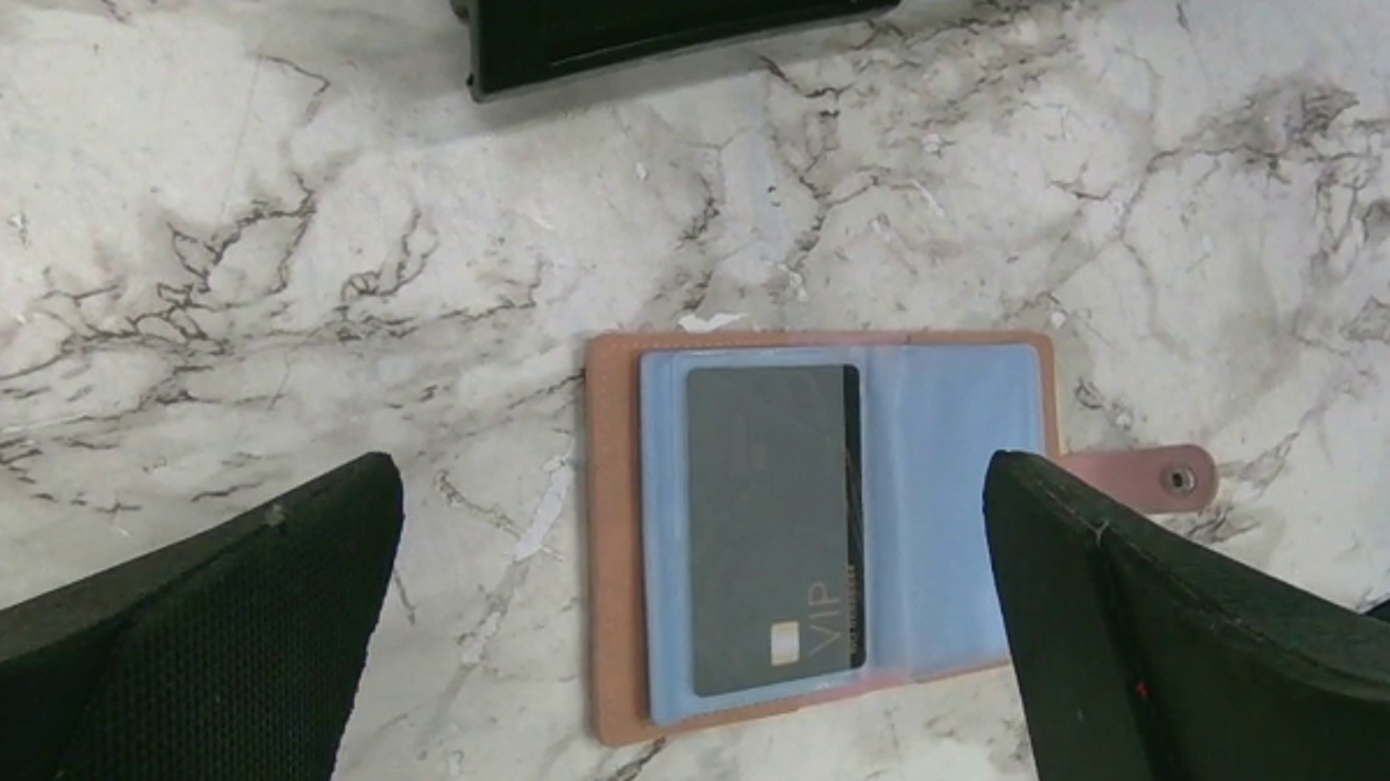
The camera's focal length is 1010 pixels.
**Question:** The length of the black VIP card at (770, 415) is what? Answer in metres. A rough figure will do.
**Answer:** Best guess, 0.08 m.

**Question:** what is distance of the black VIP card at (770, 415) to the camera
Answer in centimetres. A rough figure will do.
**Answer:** Looks like 27 cm.

